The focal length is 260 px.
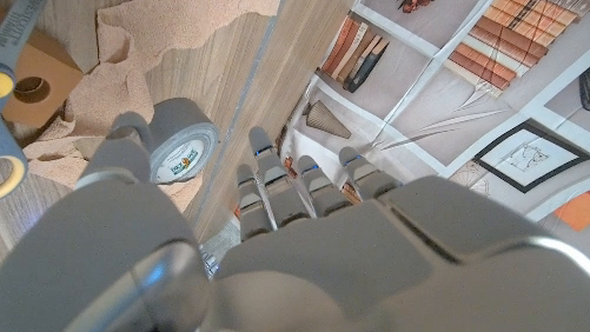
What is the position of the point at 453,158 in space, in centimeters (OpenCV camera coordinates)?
(31.6, -1.6, 58.4)

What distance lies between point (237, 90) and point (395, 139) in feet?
1.26

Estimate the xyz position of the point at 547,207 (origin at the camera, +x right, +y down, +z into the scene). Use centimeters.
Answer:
(43.4, 6.6, 53.1)

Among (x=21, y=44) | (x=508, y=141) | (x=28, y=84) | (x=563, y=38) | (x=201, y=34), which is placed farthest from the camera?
(x=508, y=141)

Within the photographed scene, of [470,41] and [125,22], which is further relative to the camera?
[470,41]

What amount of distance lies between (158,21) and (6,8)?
11.0cm

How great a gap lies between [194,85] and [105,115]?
131 millimetres

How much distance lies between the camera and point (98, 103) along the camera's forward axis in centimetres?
23.0

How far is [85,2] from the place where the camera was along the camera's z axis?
0.578 ft

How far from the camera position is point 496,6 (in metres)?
0.46

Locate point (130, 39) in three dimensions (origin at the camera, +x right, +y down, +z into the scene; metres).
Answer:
(-0.137, -0.097, 0.197)

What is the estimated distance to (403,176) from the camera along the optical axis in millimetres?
644

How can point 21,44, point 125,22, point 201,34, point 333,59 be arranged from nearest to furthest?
1. point 21,44
2. point 125,22
3. point 201,34
4. point 333,59

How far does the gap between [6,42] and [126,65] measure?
89 mm

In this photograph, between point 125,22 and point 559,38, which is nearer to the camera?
point 125,22

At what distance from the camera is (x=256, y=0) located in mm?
316

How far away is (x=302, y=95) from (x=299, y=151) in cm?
15.3

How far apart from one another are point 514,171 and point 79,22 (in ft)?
2.22

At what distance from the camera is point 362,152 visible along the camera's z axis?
2.244ft

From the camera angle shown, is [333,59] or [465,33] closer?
[465,33]

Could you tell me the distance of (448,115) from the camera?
55.3cm

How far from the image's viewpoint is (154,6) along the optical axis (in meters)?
0.22

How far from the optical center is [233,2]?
29.3 cm
